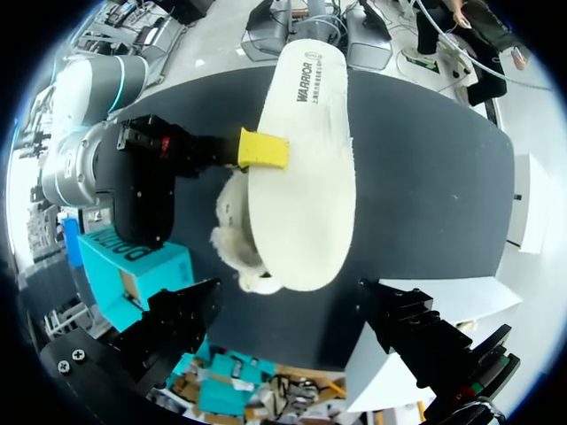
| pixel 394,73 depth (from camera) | 77.3 cm. |
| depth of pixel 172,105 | 31.4 cm. |
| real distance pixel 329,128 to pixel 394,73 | 124.0 cm. |
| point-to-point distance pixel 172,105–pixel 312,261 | 44.5 cm. |
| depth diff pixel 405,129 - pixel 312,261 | 10.8 cm. |
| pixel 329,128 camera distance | 13.5 cm. |
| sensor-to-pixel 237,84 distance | 28.3 cm. |
